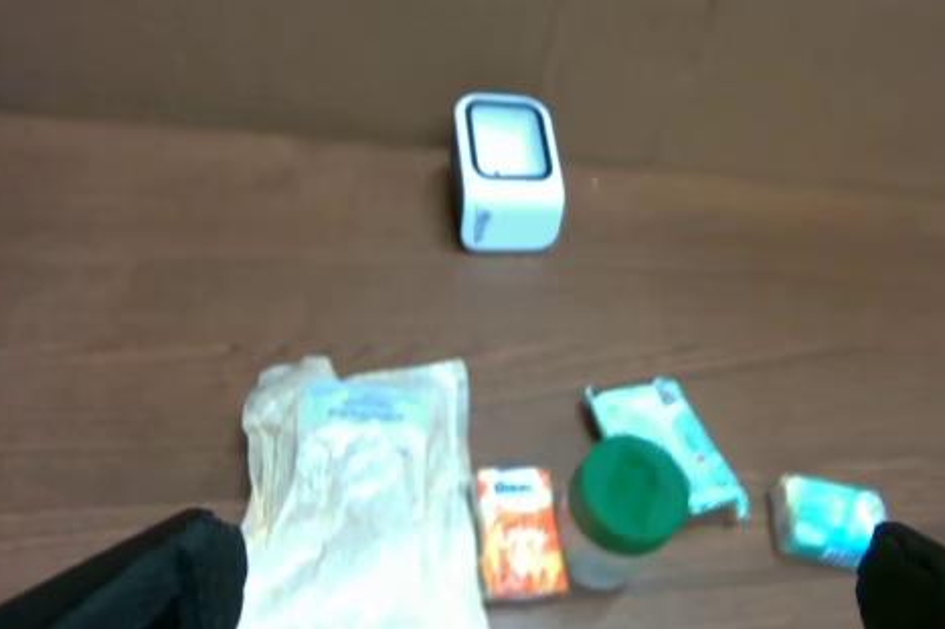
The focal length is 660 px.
Q1. Suppose the image is mirrored top-to-bottom; is the white barcode scanner then positioned higher in it than the packet at column 523, row 561?
A) yes
B) no
A1. B)

Q2. Is the arm more likely to bump nearby things while moving the packet at column 523, row 561 than while moving the white barcode scanner?
A) yes
B) no
A2. B)

Q3. Would a camera move just long enough to touch the packet at column 523, row 561 be too short to touch the white barcode scanner?
A) yes
B) no
A3. A)

Q4. At the same range, which of the packet at column 523, row 561 or the white barcode scanner would return more points to a depth camera?
A) the white barcode scanner
B) the packet
A4. A)

